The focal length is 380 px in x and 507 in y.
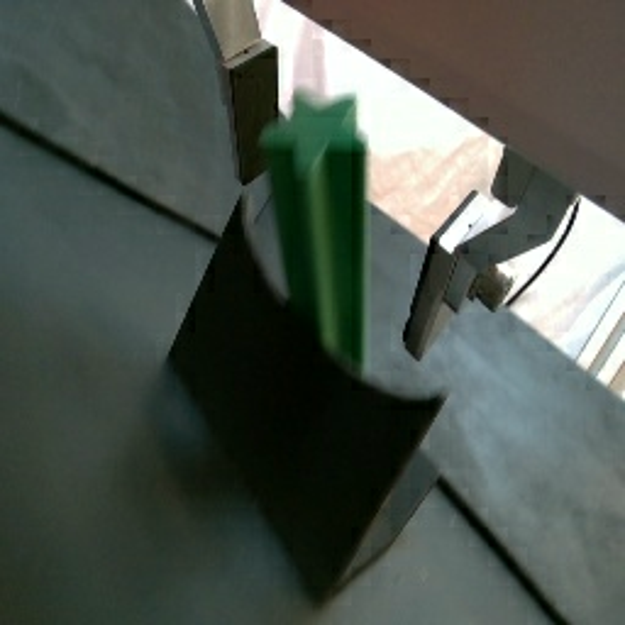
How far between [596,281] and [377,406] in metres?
0.496

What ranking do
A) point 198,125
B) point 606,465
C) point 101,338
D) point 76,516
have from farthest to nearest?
point 198,125, point 606,465, point 101,338, point 76,516

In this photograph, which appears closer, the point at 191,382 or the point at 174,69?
the point at 191,382

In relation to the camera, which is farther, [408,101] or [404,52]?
[408,101]

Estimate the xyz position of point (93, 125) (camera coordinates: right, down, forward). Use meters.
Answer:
(-0.188, -0.127, 0.338)

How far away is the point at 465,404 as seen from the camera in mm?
374

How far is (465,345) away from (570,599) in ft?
0.622

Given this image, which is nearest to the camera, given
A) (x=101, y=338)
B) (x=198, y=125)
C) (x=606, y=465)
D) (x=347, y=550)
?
(x=347, y=550)

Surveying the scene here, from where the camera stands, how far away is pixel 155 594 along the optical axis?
0.103 meters

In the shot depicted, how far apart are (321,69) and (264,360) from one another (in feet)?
2.273

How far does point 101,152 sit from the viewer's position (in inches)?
13.46

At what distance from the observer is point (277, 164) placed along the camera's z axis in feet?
0.411

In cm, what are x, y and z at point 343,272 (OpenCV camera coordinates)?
(1.5, -1.3, 14.8)

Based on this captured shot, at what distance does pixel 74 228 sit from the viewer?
9.43 inches

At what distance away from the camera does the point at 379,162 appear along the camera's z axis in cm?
64.9

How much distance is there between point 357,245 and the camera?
0.141m

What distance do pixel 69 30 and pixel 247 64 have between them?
0.287m

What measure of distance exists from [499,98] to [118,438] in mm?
137

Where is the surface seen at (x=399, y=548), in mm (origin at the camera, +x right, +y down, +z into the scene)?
(52, 97, 211)

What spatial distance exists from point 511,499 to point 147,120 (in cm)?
43.4

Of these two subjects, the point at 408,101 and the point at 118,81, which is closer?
the point at 118,81

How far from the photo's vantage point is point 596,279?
1.601ft

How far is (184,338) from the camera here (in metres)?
0.197
